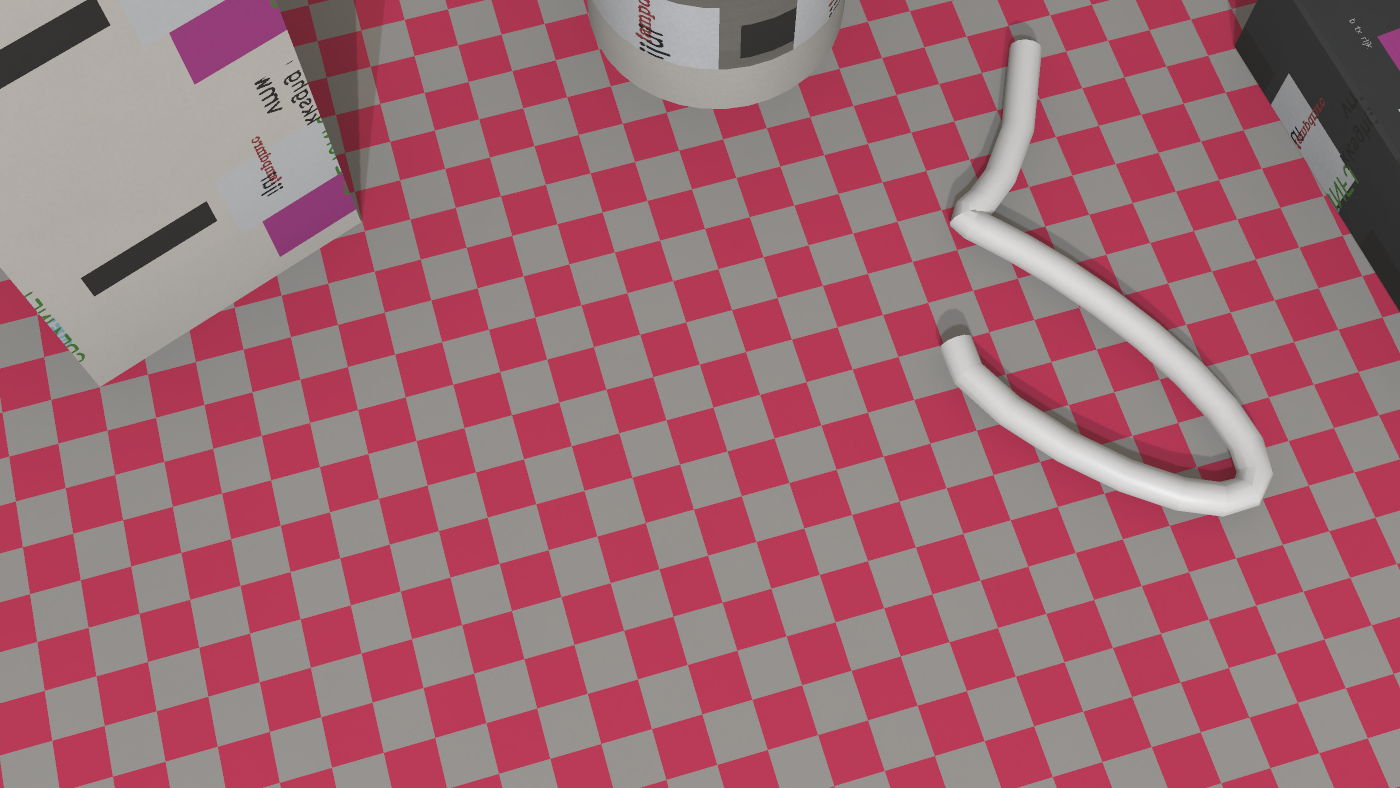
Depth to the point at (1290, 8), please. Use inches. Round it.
13 inches.
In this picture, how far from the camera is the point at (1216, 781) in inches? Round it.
12 inches.
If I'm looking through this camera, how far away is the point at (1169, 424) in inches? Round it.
13 inches.
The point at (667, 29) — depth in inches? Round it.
13 inches.
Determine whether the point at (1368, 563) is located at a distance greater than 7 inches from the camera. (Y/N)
Y.
